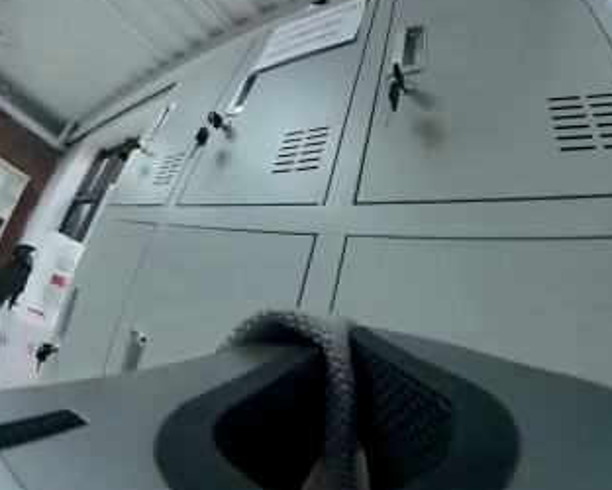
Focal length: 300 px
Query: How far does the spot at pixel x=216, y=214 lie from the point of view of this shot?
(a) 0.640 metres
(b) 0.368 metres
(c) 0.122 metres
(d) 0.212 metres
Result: b
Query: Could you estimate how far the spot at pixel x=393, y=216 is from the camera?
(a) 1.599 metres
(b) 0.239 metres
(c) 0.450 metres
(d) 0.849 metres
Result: b
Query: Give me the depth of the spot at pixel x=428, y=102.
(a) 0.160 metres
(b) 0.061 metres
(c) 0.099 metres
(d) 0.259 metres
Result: d
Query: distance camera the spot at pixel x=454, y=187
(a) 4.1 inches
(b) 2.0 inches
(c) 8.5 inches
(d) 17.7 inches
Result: c
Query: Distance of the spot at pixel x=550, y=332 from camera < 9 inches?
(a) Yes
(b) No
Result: a
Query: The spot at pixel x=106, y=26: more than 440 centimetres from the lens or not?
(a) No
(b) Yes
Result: a
